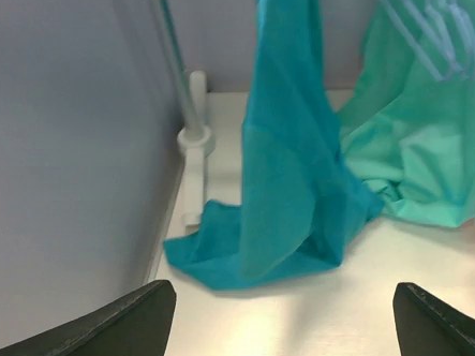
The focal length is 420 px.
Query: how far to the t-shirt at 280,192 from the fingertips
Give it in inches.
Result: 9
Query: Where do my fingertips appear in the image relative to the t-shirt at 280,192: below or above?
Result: below
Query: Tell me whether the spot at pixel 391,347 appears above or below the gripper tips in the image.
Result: below
